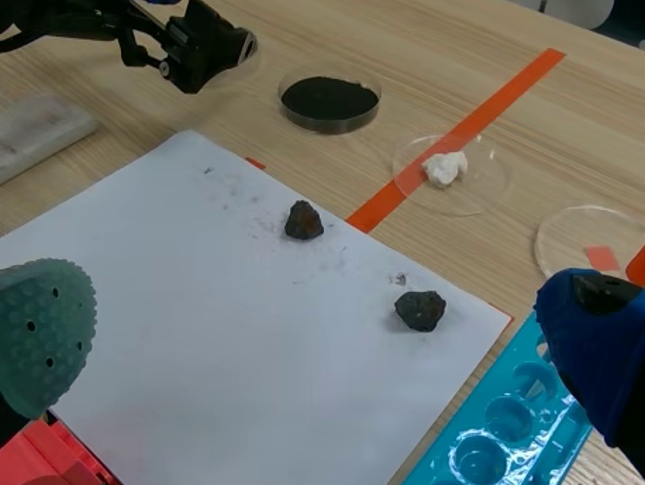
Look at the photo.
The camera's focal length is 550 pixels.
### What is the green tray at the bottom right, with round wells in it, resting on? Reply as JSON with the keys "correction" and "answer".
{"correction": "The tray with round wells is blue, not green.", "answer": "It is resting on the wooden table."}

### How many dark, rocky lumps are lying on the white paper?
There are two dark, rocky lumps on the paper.

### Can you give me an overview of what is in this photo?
A wooden table holds a large white sheet of paper with dark, rough lumps resting on it. Around the paper are shallow clear dishes, one with black material and another with a white clump, along with orange tape and a shiny blue tray. Parts of robotic or gripping equipment show at the edges of the view.

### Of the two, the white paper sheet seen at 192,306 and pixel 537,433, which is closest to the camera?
Pixel 537,433 is closest.

